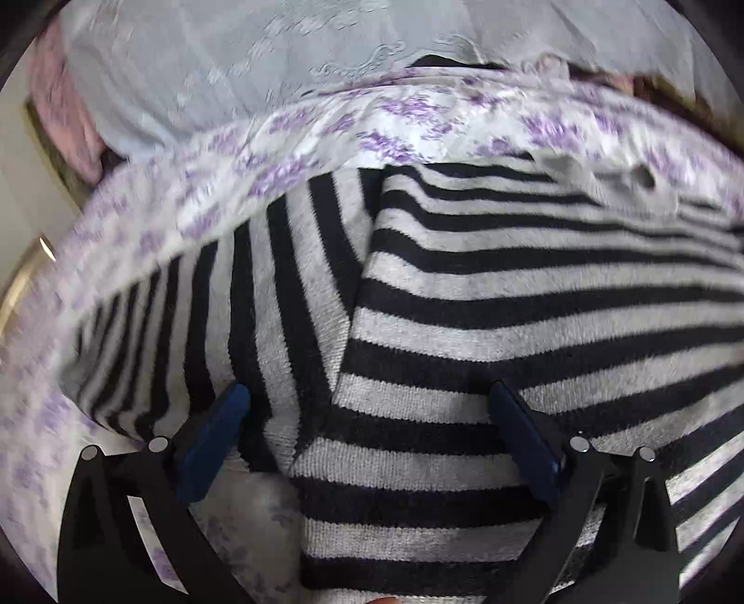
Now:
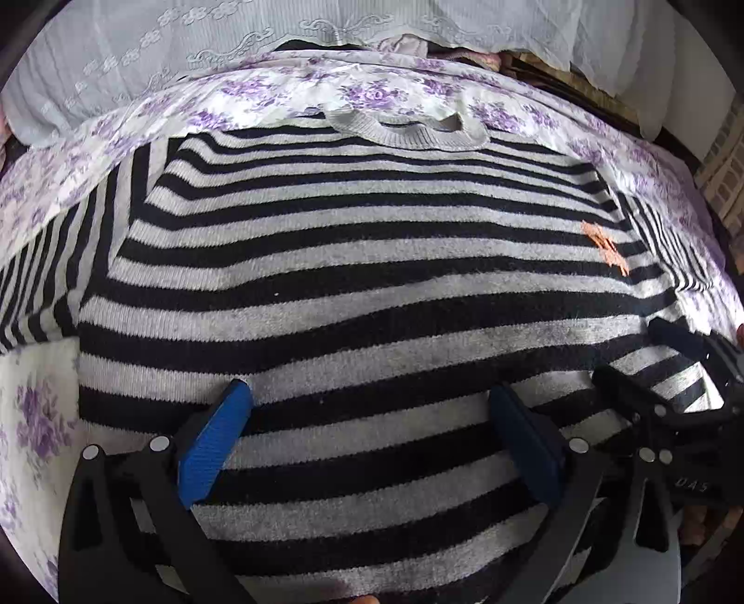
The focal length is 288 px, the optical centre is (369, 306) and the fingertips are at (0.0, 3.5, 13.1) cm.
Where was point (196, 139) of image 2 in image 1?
[403, 175]
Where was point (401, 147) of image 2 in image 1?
[623, 212]
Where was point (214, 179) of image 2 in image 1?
[445, 239]
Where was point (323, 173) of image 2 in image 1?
[580, 250]
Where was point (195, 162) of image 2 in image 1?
[414, 211]
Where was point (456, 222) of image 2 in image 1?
[702, 327]
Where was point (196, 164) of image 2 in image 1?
[416, 214]
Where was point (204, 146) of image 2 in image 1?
[416, 187]
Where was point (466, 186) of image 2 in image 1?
[694, 275]
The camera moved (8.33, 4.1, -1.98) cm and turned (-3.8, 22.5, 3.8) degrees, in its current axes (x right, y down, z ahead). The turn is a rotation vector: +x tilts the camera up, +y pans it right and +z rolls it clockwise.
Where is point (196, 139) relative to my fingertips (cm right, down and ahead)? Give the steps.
Same point in image 1: (403, 175)
Lens distortion: too large to triangulate
Estimated depth ≈ 15.6 cm
Right of the camera ≈ -12.6 cm
Down from the camera ≈ -12.3 cm
Offset = (right, down, depth) - fingertips = (-12.6, -12.3, 15.6) - (0.0, 3.5, 13.1) = (-12.6, -15.8, 2.5) cm
Between the fingers? no
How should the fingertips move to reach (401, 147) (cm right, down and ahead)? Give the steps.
Same point in image 1: (623, 212)
Lens distortion: too large to triangulate
Estimated depth ≈ 20.3 cm
Right of the camera ≈ 2.5 cm
Down from the camera ≈ -12.6 cm
Offset = (right, down, depth) - fingertips = (2.5, -12.6, 20.3) - (0.0, 3.5, 13.1) = (2.5, -16.1, 7.2) cm
Between the fingers? no
